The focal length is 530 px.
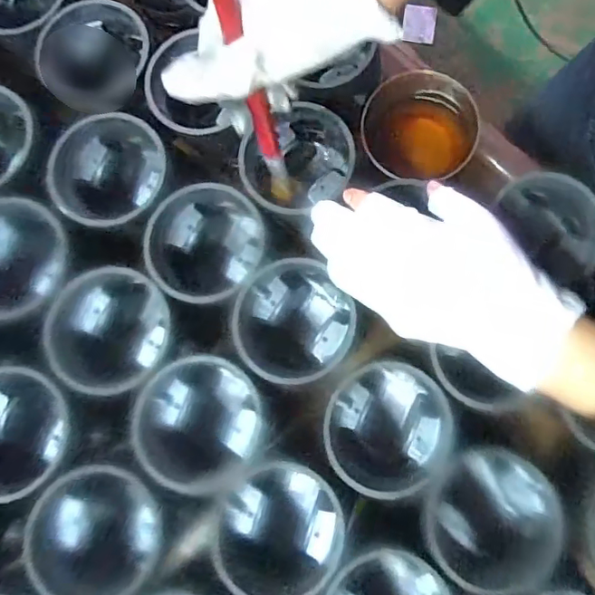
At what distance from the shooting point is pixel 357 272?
38.1 centimetres

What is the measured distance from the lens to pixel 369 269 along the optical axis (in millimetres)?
376

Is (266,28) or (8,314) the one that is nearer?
(266,28)

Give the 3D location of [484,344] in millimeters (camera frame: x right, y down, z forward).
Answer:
(119, 29, 325)

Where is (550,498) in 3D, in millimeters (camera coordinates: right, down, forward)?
(182, 141, 375)

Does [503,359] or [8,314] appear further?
[8,314]

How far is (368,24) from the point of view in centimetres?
28.9

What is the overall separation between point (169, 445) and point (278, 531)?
4.13 inches

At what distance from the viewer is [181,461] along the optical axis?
16.98 inches

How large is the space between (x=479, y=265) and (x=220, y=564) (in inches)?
10.89

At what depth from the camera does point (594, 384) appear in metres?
0.28

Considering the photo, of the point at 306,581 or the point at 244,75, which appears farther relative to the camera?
the point at 306,581

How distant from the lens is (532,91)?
122.6 cm

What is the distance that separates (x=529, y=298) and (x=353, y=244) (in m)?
0.13

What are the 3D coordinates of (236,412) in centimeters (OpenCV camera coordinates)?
(-4.0, 8.3, 44.0)

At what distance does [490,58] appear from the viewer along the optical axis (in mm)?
1263

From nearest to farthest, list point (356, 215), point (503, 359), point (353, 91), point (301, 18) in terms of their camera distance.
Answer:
point (301, 18), point (503, 359), point (356, 215), point (353, 91)

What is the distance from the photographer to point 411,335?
35.9 centimetres

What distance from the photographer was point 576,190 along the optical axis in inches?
14.21

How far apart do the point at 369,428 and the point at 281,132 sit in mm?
256

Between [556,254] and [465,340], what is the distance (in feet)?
0.39

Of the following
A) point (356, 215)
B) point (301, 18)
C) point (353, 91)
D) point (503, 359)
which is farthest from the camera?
point (353, 91)

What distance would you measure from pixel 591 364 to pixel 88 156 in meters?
0.41
